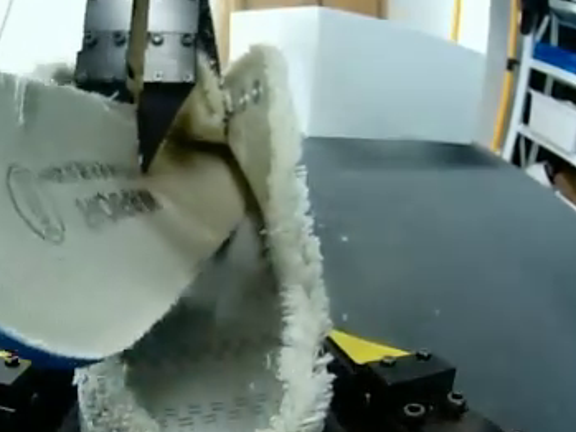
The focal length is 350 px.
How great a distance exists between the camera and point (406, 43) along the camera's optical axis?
36.1 centimetres

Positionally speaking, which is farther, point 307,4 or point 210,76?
point 307,4

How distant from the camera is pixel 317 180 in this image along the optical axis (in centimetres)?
28.1

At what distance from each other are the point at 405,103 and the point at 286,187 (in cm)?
36.1

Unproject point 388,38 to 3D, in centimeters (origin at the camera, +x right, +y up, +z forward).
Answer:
(12.4, 19.5, 35.0)

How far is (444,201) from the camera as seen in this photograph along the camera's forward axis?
0.282 meters

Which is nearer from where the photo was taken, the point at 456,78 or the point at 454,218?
the point at 454,218

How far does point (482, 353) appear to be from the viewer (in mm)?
141

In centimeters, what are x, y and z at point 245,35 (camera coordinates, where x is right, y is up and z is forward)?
(-6.0, 30.7, 53.9)

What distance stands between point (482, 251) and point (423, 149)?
21.3 cm

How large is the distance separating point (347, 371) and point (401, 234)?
0.151m

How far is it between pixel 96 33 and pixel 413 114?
1.275 ft

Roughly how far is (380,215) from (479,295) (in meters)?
0.093

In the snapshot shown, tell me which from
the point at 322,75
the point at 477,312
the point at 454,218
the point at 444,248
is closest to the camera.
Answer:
the point at 477,312

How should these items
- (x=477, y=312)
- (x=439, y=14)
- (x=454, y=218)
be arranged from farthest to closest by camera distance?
(x=439, y=14) → (x=454, y=218) → (x=477, y=312)

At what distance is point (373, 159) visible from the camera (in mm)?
346

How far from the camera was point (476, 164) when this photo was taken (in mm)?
401

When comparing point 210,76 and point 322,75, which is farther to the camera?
point 322,75

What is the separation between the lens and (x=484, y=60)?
416 millimetres

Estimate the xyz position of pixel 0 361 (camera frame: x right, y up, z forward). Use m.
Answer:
(-0.068, -0.038, 0.059)

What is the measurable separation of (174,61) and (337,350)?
12.0 centimetres

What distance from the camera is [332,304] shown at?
0.160 metres

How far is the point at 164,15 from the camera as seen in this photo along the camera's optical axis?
121mm
